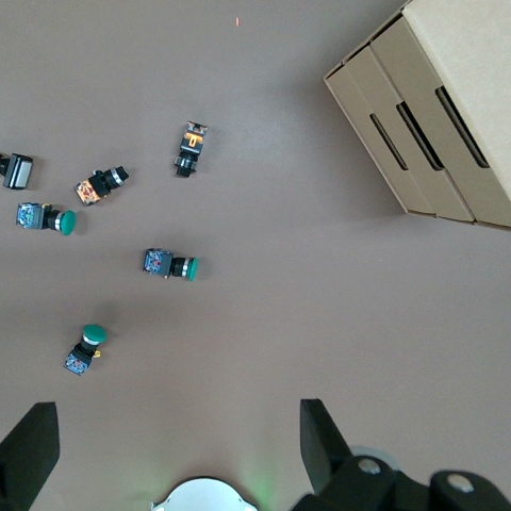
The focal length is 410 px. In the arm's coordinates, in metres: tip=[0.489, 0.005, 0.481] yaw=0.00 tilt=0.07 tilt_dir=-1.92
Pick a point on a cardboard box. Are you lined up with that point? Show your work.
Cardboard box: pixel (449, 71)
Going straight down, the gripper lands at: (204, 240)
Gap right in the picture ~ 0.223 m
Gap up in the picture ~ 0.183 m
Picture right, in the arm's axes = (cos(yaw), sin(yaw)) = (cos(0.00), sin(0.00)) = (1.000, 0.000)
Picture up, in the arm's axes = (-sin(yaw), cos(yaw)) = (0.000, 1.000)
Move = gap right * picture right + gap up * picture up = 0.223 * (1.000, 0.000) + 0.183 * (0.000, 1.000) = (0.223, 0.183) m
Goal = tip + move = (0.489, 0.005) + (0.223, 0.183) = (0.712, 0.188) m
Distance to move = sqrt(0.223**2 + 0.183**2) = 0.288 m
Lined up (within 0.02 m)? 0.288 >= 0.02, so no
